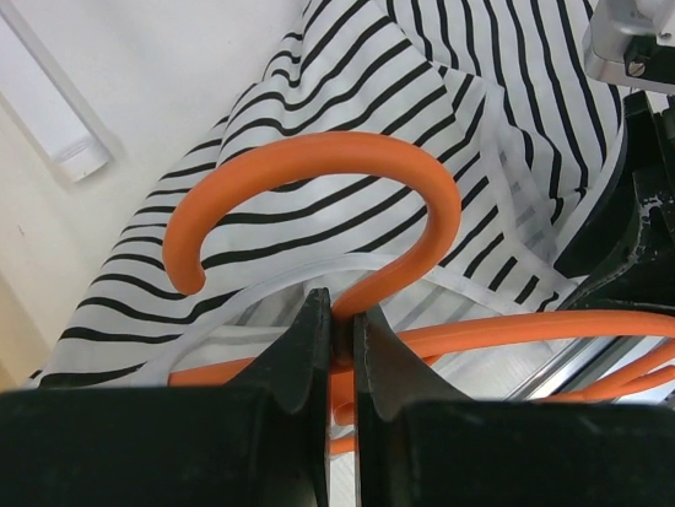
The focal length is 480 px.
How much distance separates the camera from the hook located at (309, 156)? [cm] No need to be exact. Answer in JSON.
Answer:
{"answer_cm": 8}
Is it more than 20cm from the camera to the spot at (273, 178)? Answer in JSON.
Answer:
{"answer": false}
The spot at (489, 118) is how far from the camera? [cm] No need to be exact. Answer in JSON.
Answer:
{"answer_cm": 31}
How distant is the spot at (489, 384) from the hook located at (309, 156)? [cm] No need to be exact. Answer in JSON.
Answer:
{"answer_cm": 28}
